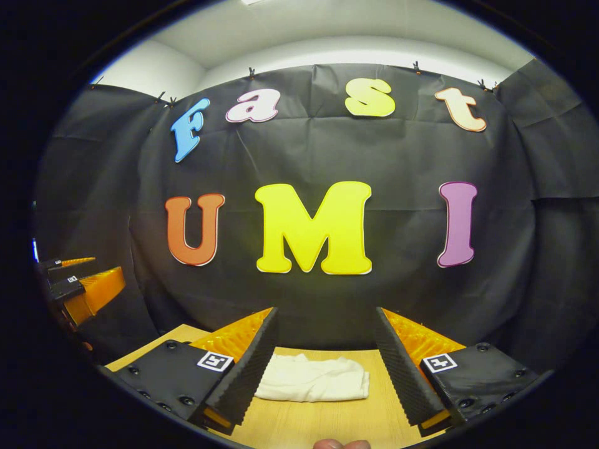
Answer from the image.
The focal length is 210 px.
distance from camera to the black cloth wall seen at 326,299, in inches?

21.5 inches

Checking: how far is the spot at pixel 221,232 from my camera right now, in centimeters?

63.5 centimeters

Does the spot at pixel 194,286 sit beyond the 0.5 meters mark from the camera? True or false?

True

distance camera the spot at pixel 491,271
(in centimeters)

42.8 centimeters

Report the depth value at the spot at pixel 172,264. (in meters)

0.689 meters

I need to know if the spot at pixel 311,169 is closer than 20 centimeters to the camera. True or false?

False

